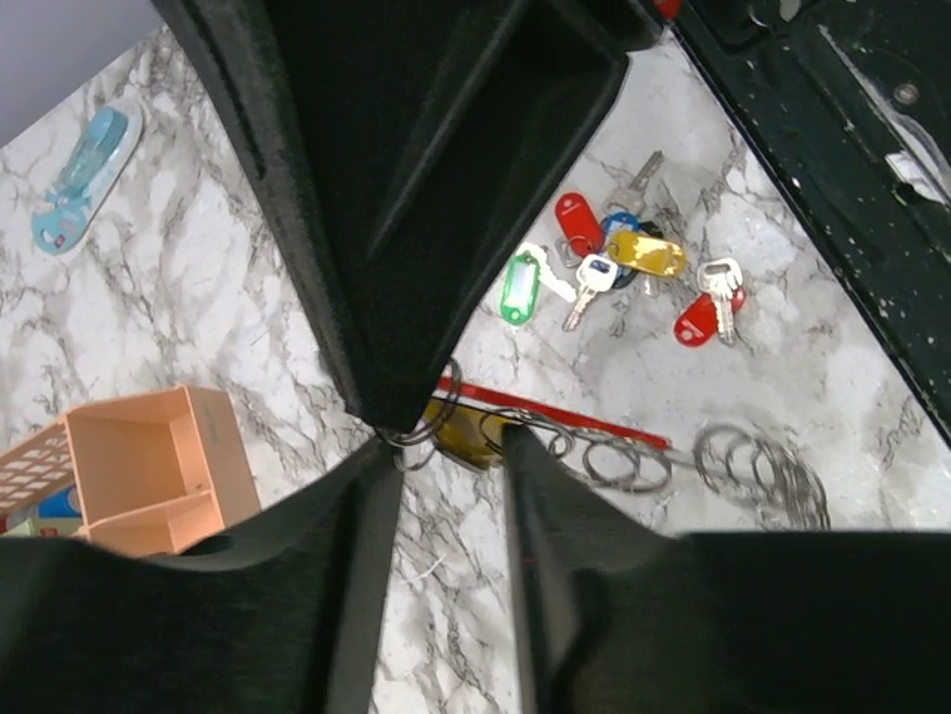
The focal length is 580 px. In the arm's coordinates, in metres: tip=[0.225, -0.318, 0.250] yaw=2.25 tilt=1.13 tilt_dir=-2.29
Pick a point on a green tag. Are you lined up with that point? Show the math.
Green tag: at (520, 290)
Spot straight below the gripper: (452, 437)
Error right in the picture ≈ -0.045 m, after correcting for the viewing angle (in raw pixels, the point is right of the landing spot)
Error up in the picture ≈ 0.121 m
Picture right, in the arm's axes = (cos(yaw), sin(yaw)) = (cos(2.25), sin(2.25)) = (-0.628, 0.778)
Picture up, in the arm's axes = (-sin(yaw), cos(yaw)) = (-0.778, -0.628)
Move = error right × picture right + error up × picture up = -0.045 × (-0.628, 0.778) + 0.121 × (-0.778, -0.628) = (-0.066, -0.111) m
Target = tip + move = (0.225, -0.318) + (-0.066, -0.111) = (0.159, -0.429) m
Length of the move = √((-0.066)² + (-0.111)²) = 0.129 m
Lined up (within 0.02 m)? 0.129 ≥ 0.02, so no
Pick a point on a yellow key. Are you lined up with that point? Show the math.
Yellow key: at (656, 256)
Spot straight below the gripper: (452, 437)
Error right in the picture ≈ 0.044 m
Error up in the picture ≈ 0.130 m
Picture right, in the arm's axes = (cos(yaw), sin(yaw)) = (cos(2.25), sin(2.25)) = (-0.628, 0.778)
Picture up, in the arm's axes = (-sin(yaw), cos(yaw)) = (-0.778, -0.628)
Move = error right × picture right + error up × picture up = 0.044 × (-0.628, 0.778) + 0.130 × (-0.778, -0.628) = (-0.129, -0.047) m
Target = tip + move = (0.225, -0.318) + (-0.129, -0.047) = (0.096, -0.365) m
Length of the move = √((-0.129)² + (-0.047)²) = 0.137 m
Lined up (within 0.02 m)? 0.137 ≥ 0.02, so no
